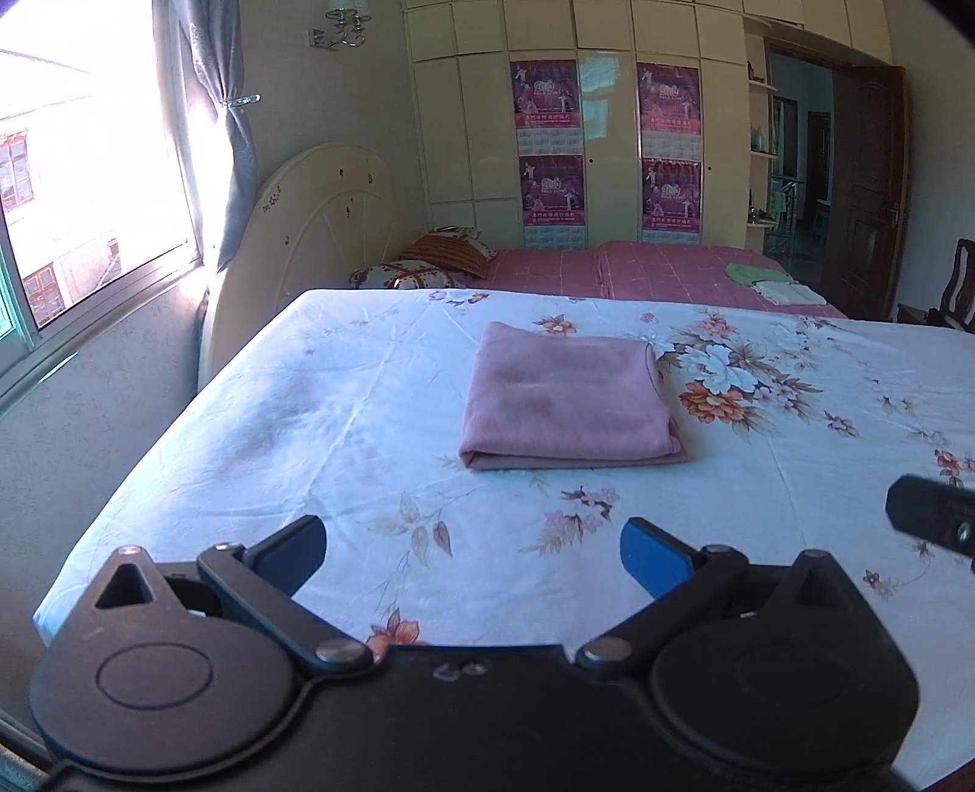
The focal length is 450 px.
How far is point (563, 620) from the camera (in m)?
0.322
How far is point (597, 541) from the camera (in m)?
0.385
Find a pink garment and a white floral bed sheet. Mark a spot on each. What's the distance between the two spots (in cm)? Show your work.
Pink garment: pixel (567, 399), depth ~ 51.0 cm
White floral bed sheet: pixel (366, 427), depth ~ 55.2 cm
Difference across the image ~ 24.2 cm
Depth difference = 55.2 - 51.0 = 4.2 cm
Straight-line distance = sqrt(difference across the image**2 + depth difference**2) = sqrt(24.2**2 + 4.2**2) = 24.6 cm
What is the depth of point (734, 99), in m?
1.911
